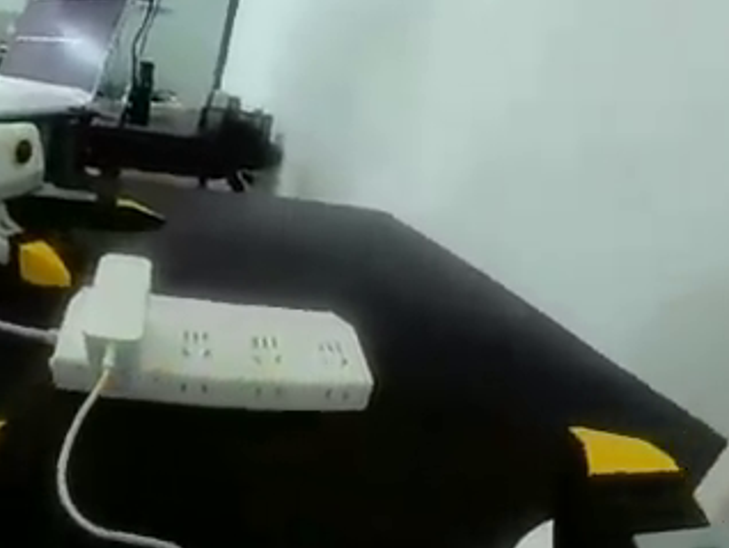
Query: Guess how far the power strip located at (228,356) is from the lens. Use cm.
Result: 28.6
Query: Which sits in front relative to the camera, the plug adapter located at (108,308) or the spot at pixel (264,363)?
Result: plug adapter located at (108,308)
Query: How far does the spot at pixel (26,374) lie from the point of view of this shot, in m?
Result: 0.238
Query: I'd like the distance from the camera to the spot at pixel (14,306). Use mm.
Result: 296
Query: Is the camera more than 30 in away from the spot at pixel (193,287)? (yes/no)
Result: no
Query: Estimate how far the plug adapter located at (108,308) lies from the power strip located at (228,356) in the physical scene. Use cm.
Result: 8.9
